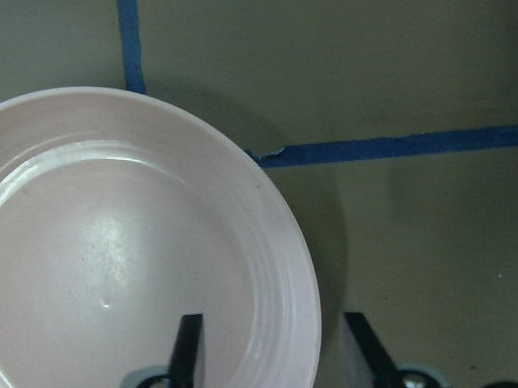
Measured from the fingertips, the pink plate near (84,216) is 13 cm away.
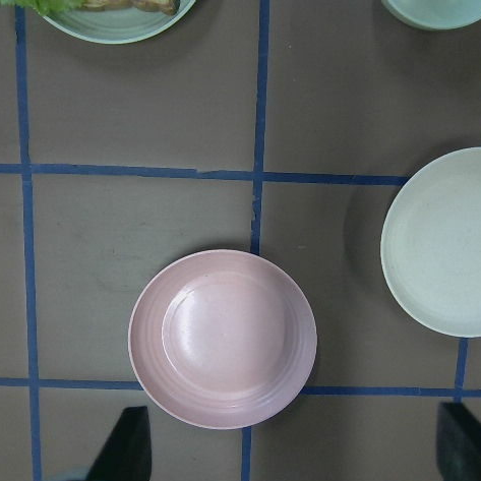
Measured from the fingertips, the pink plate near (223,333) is 37 cm away.
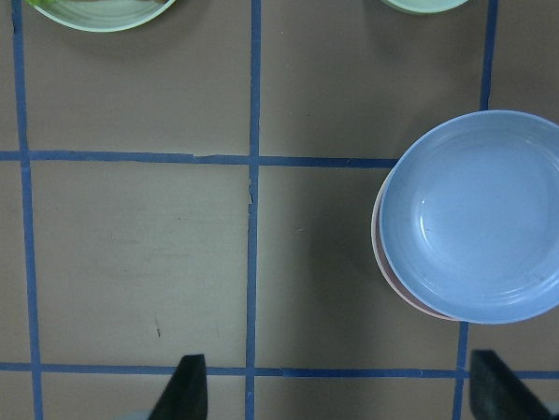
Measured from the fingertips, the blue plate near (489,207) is 37 cm away.
